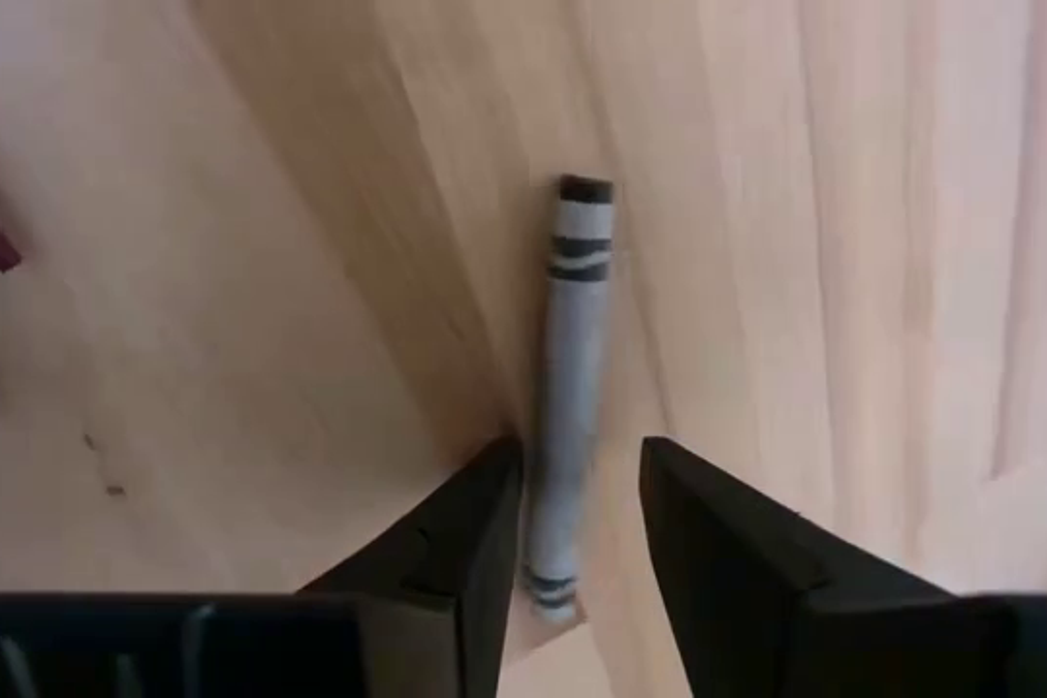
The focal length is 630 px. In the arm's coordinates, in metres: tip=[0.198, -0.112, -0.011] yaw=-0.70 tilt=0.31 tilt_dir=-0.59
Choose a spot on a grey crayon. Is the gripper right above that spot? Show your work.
Grey crayon: pixel (569, 369)
Going straight down, the gripper lands at: (587, 459)
Offset right in the image ≈ -0.005 m
Offset up in the image ≈ 0.018 m
Image right, in the arm's axes = (cos(yaw), sin(yaw)) = (cos(-0.70), sin(-0.70)) = (0.765, -0.644)
Image up, in the arm's axes = (-sin(yaw), cos(yaw)) = (0.644, 0.765)
Move = offset right × image right + offset up × image up = -0.005 × (0.765, -0.644) + 0.018 × (0.644, 0.765) = (0.008, 0.017) m
Goal = tip + move = (0.198, -0.112) + (0.008, 0.017) = (0.206, -0.095) m
Distance to move = √(0.008² + 0.017²) = 0.019 m
Lined up (within 0.02 m)? 0.019 < 0.02, so yes
